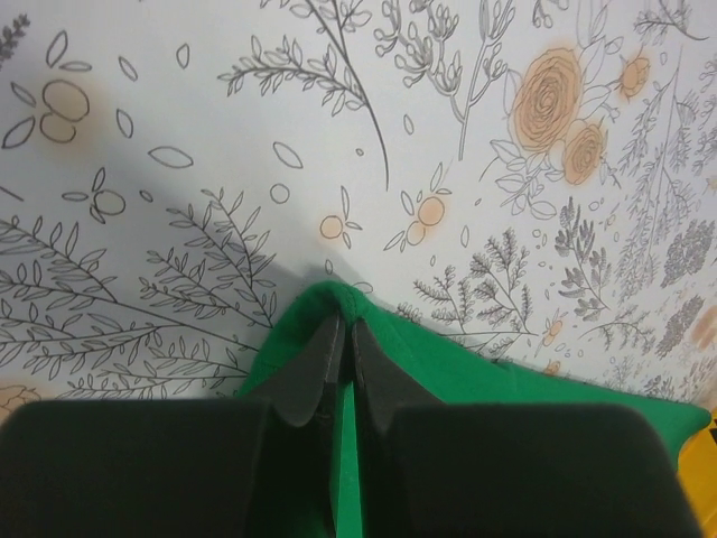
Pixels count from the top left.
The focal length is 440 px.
### Tell me how far into the scene point [194, 50] sits, measured from the camera.
10 cm

### How far is point [261, 185] from me, looking through this camera?
13 cm

### Between point [464, 161] and point [71, 26], which is at greater depth?
point [464, 161]

### Straight-line distance, point [484, 501] to point [261, 185]?
11 cm

### Kindly provide the distance between point [551, 68] and point [71, 26].
16 cm

